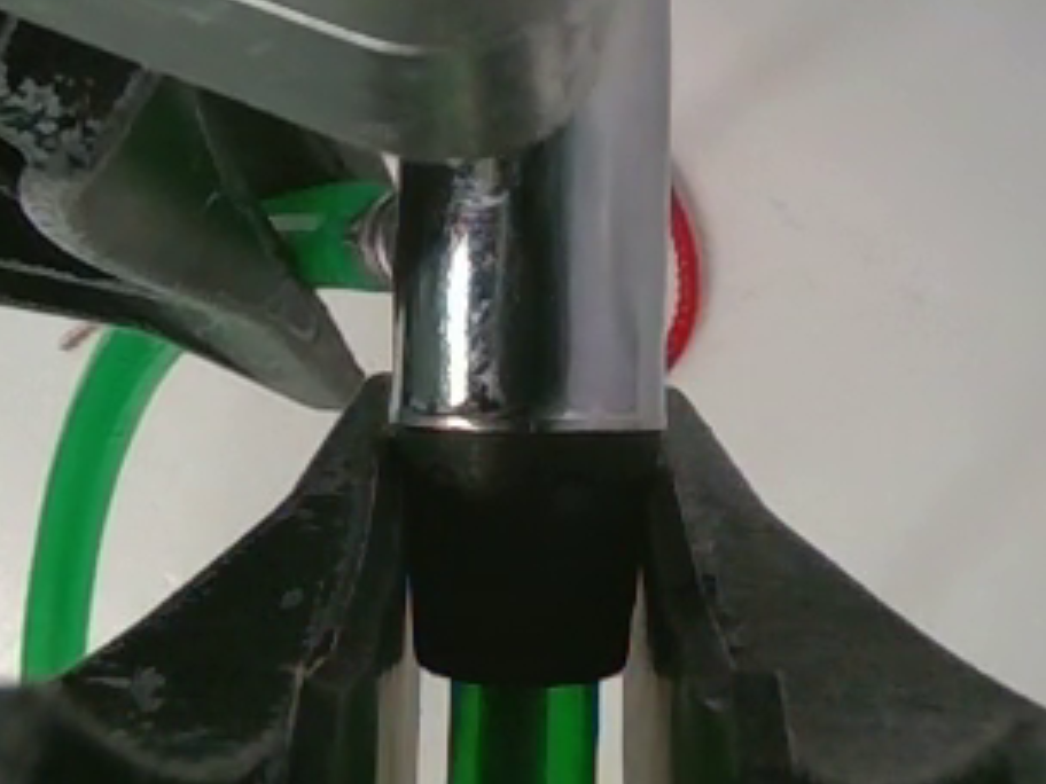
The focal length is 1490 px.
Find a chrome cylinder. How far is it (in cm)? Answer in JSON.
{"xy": [531, 232], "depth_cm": 11.4}
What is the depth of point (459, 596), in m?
0.11
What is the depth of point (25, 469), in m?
0.38
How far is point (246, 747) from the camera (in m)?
0.06
